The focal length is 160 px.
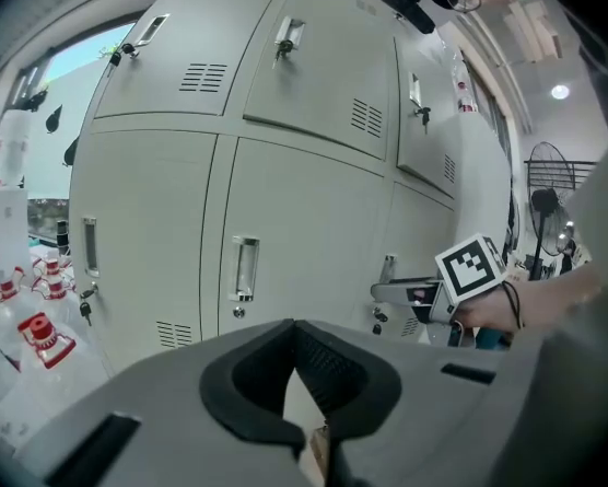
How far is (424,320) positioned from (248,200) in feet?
1.089

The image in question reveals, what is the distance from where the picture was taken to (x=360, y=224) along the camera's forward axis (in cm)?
29.4

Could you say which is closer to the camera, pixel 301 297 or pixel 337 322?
pixel 301 297

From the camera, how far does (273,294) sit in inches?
10.64

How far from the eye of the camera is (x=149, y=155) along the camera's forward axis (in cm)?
16.9

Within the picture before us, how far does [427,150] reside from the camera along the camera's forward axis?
0.309 metres

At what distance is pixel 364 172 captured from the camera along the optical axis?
0.907 feet

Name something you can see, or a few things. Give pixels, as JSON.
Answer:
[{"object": "window", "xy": [83, 53]}, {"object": "black standing fan", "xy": [544, 199]}, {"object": "round ceiling lamp", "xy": [560, 93]}]

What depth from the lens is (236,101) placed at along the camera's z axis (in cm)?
19.1

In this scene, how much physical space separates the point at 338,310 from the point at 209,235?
0.896ft

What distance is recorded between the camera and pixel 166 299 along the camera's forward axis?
0.707 ft

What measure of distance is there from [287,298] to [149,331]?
0.271 meters

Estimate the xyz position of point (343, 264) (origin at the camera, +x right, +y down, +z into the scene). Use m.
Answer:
(0.074, 0.038, 0.300)

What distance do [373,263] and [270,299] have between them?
211 millimetres

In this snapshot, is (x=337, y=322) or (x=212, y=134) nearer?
(x=212, y=134)

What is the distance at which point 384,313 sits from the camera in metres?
0.364

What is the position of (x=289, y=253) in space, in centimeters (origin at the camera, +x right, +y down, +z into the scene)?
(-2.4, 1.6, 26.4)

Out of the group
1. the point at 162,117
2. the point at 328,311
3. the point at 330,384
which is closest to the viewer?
the point at 330,384
